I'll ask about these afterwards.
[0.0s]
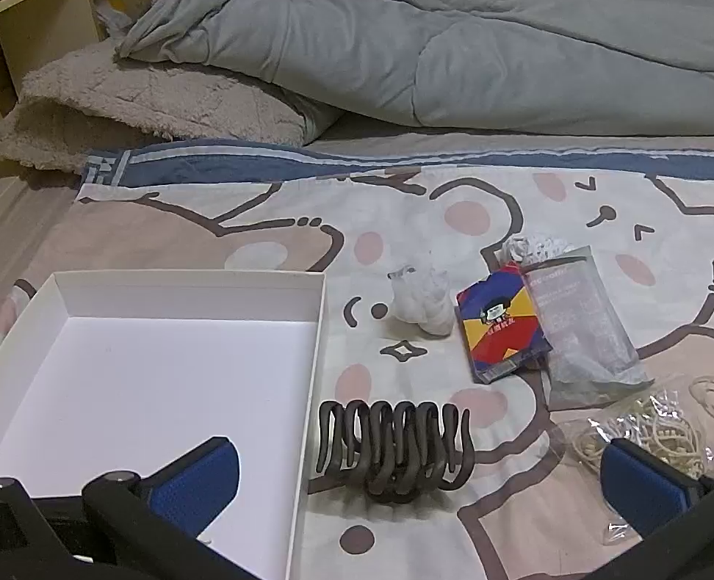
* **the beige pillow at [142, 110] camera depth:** 65 centimetres
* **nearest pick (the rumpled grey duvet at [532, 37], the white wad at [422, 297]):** The white wad
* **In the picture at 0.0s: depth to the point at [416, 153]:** 72 centimetres
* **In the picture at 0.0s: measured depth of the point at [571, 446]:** 35 centimetres
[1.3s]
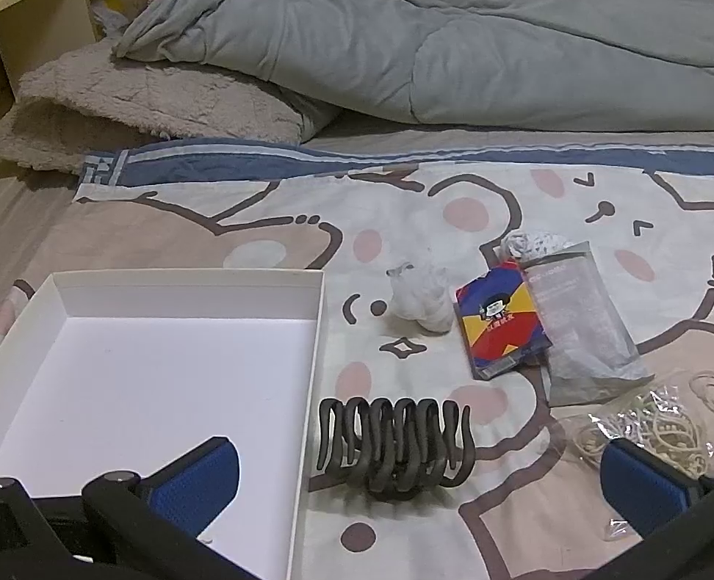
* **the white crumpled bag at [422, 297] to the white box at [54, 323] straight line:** 35 centimetres
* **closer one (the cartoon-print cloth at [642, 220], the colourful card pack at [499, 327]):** The colourful card pack
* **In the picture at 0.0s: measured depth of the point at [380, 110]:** 73 centimetres
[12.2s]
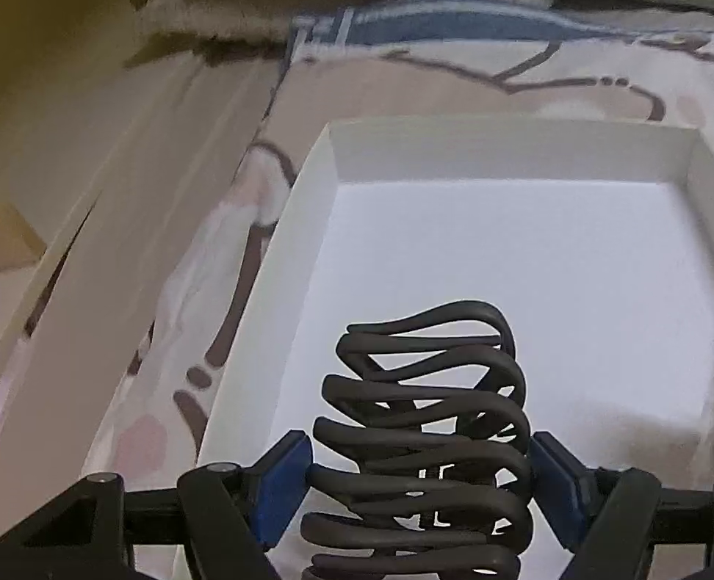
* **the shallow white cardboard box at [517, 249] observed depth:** 34 centimetres
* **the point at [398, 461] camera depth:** 14 centimetres
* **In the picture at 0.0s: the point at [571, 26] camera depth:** 71 centimetres
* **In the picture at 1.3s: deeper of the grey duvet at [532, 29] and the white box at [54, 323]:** The grey duvet
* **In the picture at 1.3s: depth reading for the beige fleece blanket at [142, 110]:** 65 centimetres
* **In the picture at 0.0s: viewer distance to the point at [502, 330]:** 41 centimetres
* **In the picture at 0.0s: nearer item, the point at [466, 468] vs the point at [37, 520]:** The point at [37, 520]
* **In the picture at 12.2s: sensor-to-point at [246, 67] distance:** 62 centimetres
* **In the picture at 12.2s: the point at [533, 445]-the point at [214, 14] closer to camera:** The point at [533, 445]
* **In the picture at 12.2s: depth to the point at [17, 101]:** 63 centimetres
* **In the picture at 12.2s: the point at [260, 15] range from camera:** 60 centimetres
